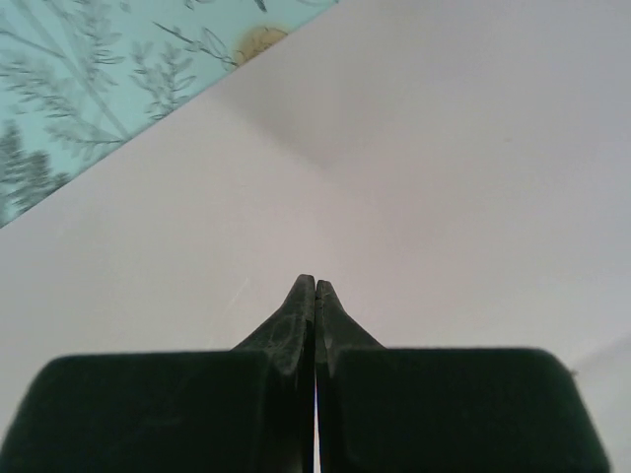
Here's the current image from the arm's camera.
Q: Roughly how far is the surface at (66, 260) from the paper near (444, 148) in the actual scene in meters? Tell me briefly.
A: Estimated: 0.185 m.
Q: Camera-to-surface at (614, 140) range in meters? Tell me briefly.
A: The depth is 0.193 m.
Q: distance from camera to the paper near (444, 148) in meters? Tell me briefly.
A: About 0.182 m from the camera.
Q: How long would a straight line from the surface at (113, 88) to the surface at (81, 81) be in meters? Tell me briefly.
A: Close to 0.012 m.
Q: Compute the depth of the surface at (222, 224) in camera coordinates. Use meters. Tell me briefly.
A: Depth: 0.182 m.
Q: Range to the surface at (601, 31) in meters? Tell me briefly.
A: It's roughly 0.170 m from the lens.
Q: Estimate the distance between the camera and the surface at (66, 260). Use meters. Tell me briefly.
A: Its depth is about 0.179 m.
